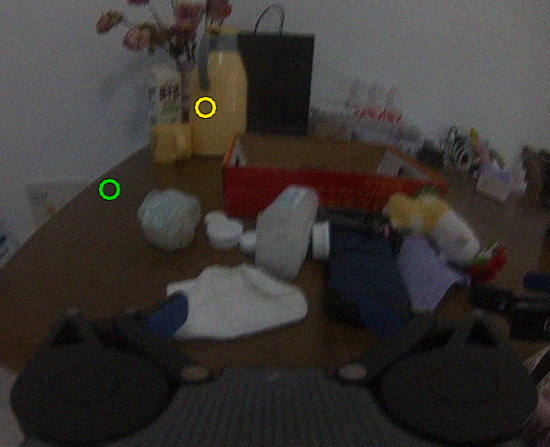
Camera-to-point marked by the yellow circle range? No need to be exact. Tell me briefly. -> About 55 centimeters.
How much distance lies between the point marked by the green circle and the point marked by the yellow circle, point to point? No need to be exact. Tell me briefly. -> About 28 centimeters apart.
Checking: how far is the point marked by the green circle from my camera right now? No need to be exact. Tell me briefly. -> It's roughly 42 centimeters from the lens.
